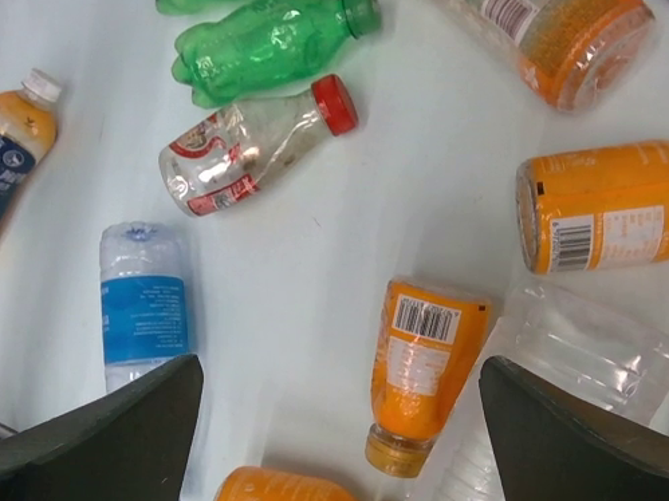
closer object to fingertips the small orange bottle located at (435,327) vs the red-capped bottle located at (250,142) ... small orange bottle
